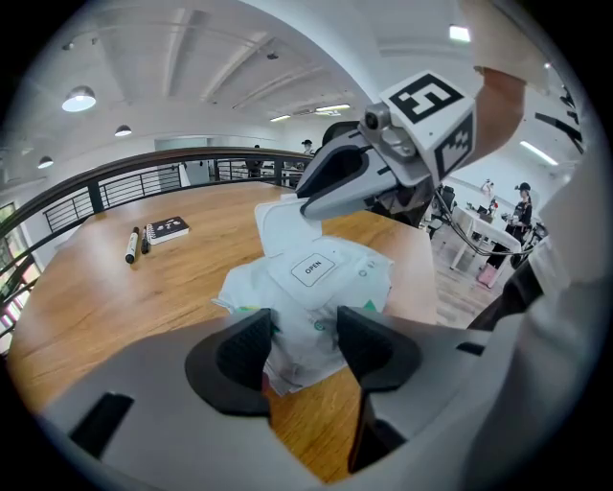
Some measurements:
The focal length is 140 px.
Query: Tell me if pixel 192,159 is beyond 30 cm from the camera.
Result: Yes
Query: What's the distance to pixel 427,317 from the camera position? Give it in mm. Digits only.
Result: 139
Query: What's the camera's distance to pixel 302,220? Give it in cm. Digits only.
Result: 16.1
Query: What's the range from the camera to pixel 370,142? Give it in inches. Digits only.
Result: 5.0
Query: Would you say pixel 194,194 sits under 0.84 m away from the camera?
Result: Yes
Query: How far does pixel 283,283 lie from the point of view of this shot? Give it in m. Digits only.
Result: 0.119
